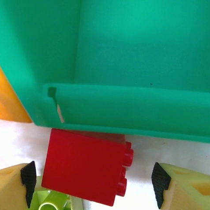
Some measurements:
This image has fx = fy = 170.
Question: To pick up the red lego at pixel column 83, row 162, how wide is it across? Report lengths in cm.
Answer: Edge to edge, the red lego at pixel column 83, row 162 spans 4.2 centimeters.

